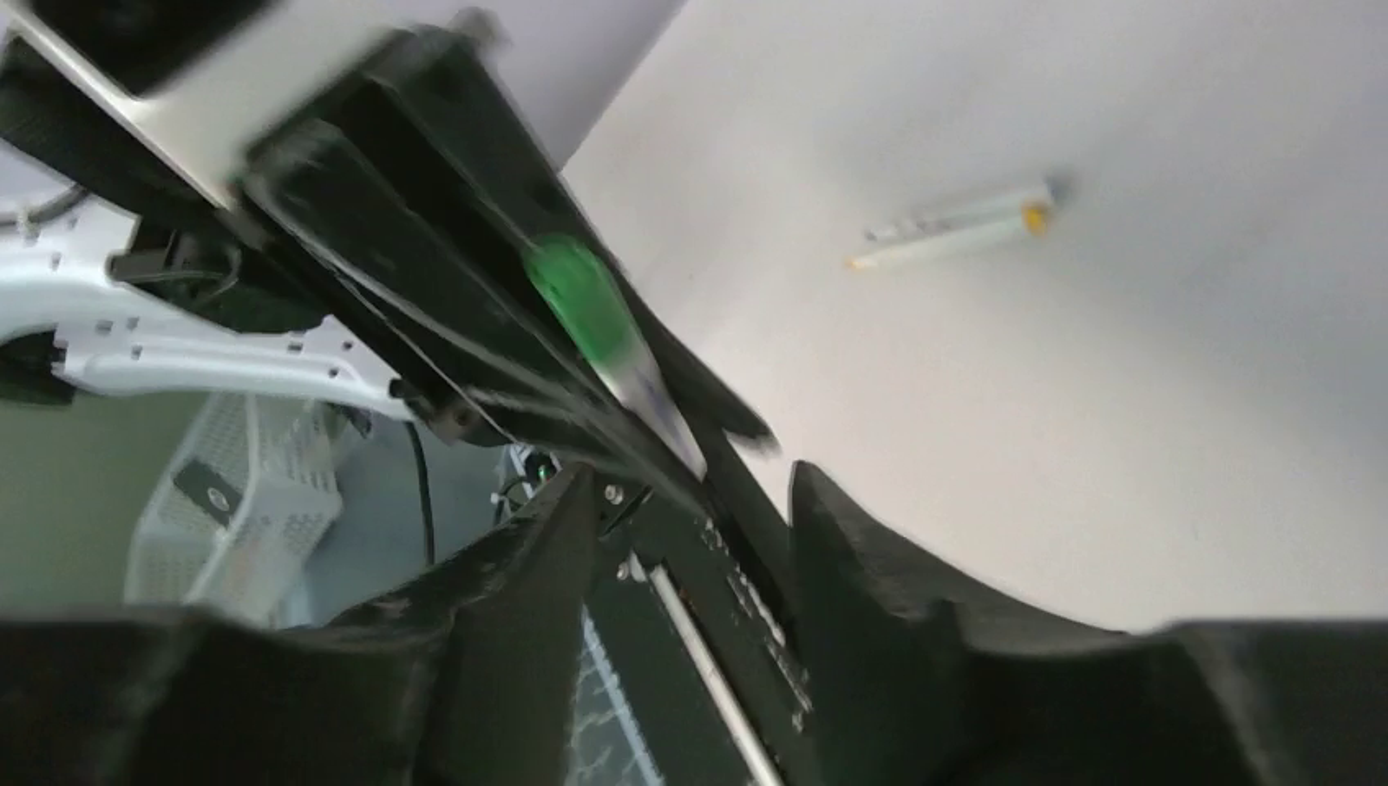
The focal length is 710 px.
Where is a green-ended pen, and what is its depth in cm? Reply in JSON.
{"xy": [565, 271], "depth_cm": 13.7}
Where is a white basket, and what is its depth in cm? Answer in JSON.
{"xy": [223, 564], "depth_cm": 68.6}
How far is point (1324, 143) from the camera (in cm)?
29.5
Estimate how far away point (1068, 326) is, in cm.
34.2
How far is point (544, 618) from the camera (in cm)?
9.8
